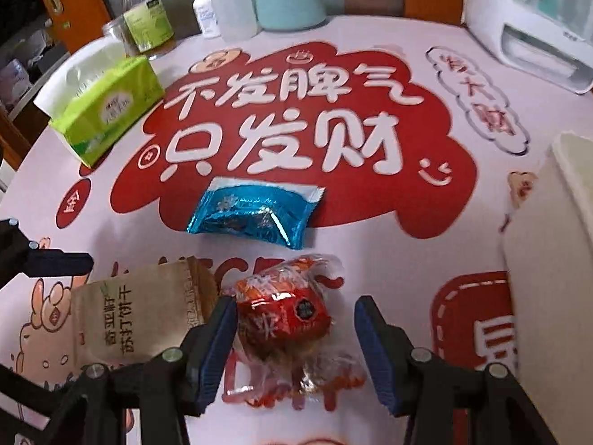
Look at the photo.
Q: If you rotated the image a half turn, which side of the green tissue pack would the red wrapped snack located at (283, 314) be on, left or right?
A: left
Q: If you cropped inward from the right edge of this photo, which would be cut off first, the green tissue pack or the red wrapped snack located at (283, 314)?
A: the red wrapped snack
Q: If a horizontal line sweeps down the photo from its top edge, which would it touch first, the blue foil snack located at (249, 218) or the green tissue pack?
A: the green tissue pack
